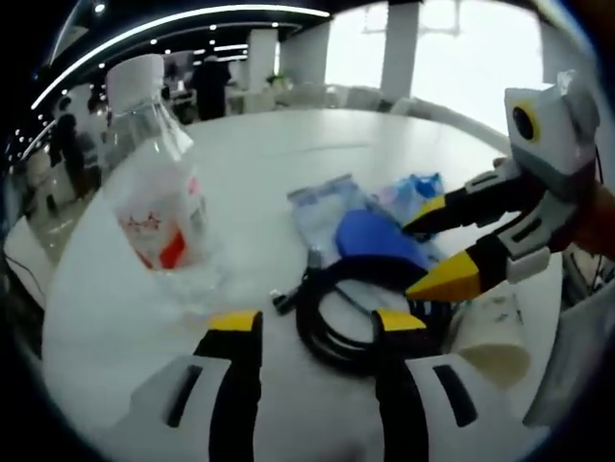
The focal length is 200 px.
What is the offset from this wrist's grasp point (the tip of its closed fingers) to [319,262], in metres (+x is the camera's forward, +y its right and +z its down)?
(0.043, 0.006, -0.020)

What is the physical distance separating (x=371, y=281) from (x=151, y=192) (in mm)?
170

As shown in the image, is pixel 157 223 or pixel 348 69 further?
pixel 348 69

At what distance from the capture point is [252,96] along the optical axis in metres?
2.368

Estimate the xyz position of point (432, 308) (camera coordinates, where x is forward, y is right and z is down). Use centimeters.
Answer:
(12.9, 9.0, 6.3)

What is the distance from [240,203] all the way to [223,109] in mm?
2489

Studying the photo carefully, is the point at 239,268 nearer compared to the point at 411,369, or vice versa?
the point at 411,369

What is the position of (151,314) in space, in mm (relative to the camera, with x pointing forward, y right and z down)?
(125, -147, 79)

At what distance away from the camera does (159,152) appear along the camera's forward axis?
0.225 ft

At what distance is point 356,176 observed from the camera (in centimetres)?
33.9

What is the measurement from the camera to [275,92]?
2.435 m

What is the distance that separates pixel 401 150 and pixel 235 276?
51.6cm

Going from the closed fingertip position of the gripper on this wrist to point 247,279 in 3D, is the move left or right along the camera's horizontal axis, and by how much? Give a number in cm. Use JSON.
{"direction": "left", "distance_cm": 5.8}

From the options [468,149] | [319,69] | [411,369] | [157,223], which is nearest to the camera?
[411,369]

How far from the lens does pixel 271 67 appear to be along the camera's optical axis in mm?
4139

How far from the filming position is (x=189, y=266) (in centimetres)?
10.0

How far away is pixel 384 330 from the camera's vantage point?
8.3 centimetres

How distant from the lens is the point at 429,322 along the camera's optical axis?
122mm

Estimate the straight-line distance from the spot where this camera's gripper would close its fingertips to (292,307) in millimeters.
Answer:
35

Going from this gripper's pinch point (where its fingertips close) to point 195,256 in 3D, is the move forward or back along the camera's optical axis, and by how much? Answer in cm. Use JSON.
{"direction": "back", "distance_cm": 2.4}

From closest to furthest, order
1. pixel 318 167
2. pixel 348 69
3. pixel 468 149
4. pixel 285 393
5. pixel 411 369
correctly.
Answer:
pixel 411 369 → pixel 285 393 → pixel 318 167 → pixel 468 149 → pixel 348 69

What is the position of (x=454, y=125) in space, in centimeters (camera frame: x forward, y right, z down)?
(181.3, 166.8, -120.2)

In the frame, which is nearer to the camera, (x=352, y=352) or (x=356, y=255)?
(x=352, y=352)

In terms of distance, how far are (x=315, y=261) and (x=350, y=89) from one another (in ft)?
8.295

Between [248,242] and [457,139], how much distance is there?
1.302 meters

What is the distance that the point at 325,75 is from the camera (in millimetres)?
3642

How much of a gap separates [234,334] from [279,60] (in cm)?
666.0
